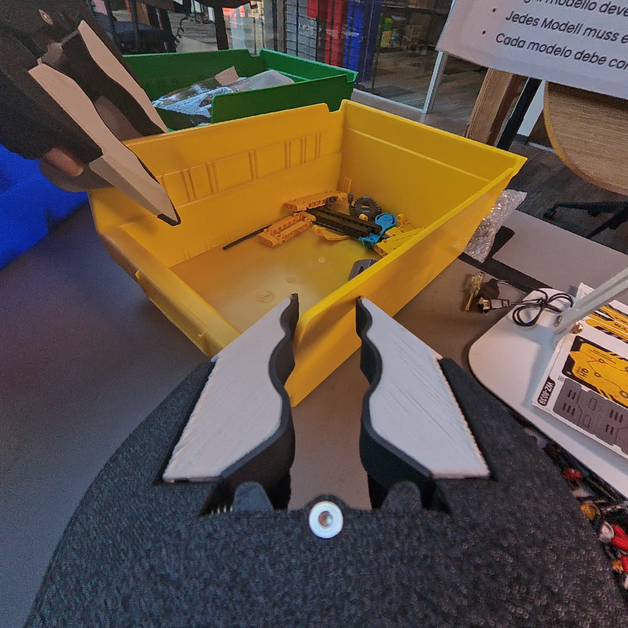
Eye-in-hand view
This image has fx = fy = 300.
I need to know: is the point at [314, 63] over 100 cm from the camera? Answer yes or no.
no
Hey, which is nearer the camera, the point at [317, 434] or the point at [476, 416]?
point at [476, 416]
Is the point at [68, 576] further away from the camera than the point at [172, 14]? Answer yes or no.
no
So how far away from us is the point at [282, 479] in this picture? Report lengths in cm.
16.5
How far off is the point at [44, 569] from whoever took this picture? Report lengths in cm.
13.8
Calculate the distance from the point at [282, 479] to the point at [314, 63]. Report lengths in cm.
61.3
